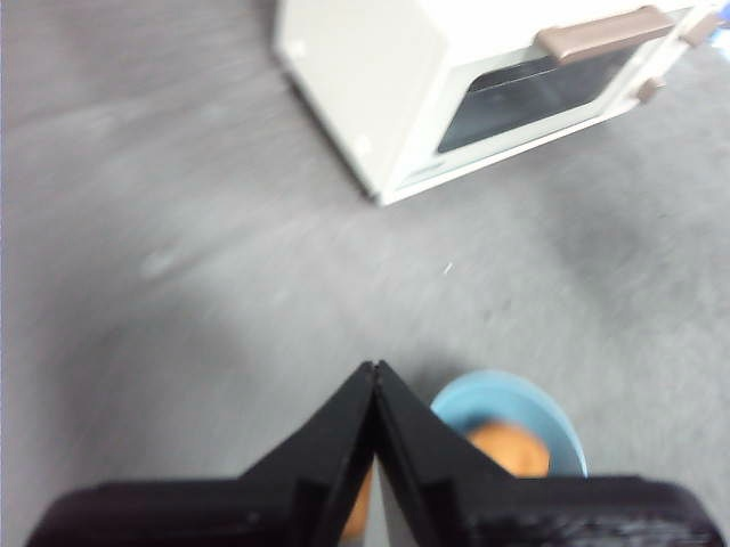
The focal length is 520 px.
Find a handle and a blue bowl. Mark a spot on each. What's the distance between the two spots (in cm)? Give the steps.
Handle: pixel (599, 37), depth ≈ 37.6 cm
Blue bowl: pixel (485, 396), depth ≈ 38.5 cm
Difference in the image plane ≈ 27.4 cm
Depth difference = 38.5 − 37.6 = 0.9 cm
Total distance = √(difference in the image plane² + depth difference²) = √(27.4² + 0.9²) = 27.4 cm
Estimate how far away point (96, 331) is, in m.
0.381
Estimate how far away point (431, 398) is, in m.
0.416
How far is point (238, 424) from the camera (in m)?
0.372
